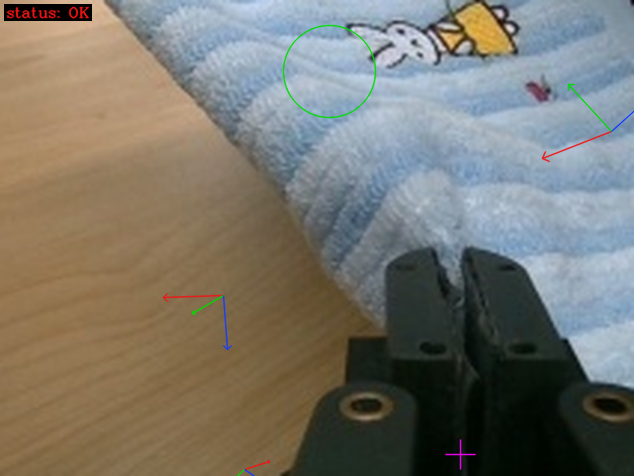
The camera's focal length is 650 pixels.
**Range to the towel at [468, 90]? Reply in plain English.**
It's roughly 181 mm from the lens.

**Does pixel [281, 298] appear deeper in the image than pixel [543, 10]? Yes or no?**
Yes

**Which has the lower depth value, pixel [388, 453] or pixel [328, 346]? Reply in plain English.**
Pixel [388, 453] is the nearer one.

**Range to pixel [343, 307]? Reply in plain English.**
About 245 mm from the camera.

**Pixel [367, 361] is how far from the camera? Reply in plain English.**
Pixel [367, 361] sits about 87 mm away.

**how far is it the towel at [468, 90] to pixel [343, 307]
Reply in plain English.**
Looks like 99 mm.

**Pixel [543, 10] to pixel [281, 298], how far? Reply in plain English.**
135 mm

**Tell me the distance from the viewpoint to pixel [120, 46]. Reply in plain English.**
The depth is 367 mm.

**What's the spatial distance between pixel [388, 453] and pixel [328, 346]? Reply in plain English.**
Just about 169 mm.

